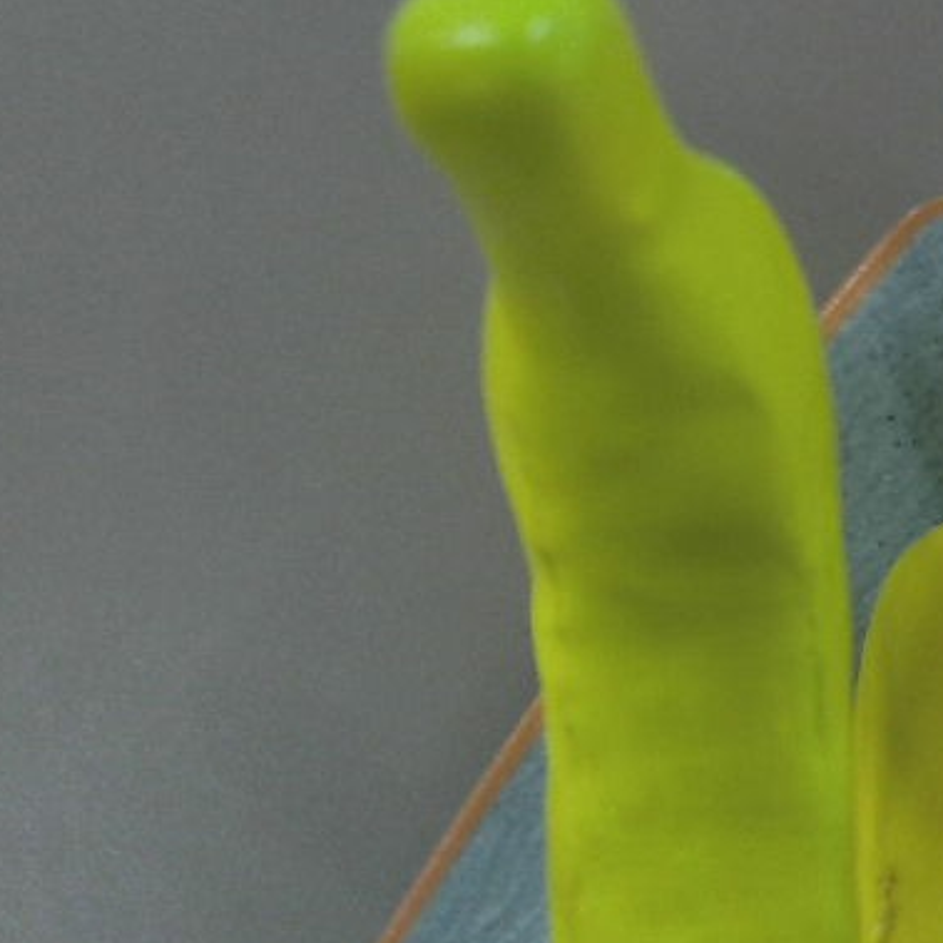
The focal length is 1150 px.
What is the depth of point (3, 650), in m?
0.263
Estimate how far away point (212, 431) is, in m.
0.255
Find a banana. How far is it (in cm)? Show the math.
Location: (660, 416)
Endpoints: (512, 500), (835, 441)
Apparent size = sqrt((835 - 512)**2 + (500 - 441)**2) = 328 px
True size ~ 4.0 cm
Distance = focal length * true size / apparent size = 1150 * 4.0 / 328 = 14.0 cm
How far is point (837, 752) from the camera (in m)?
0.136
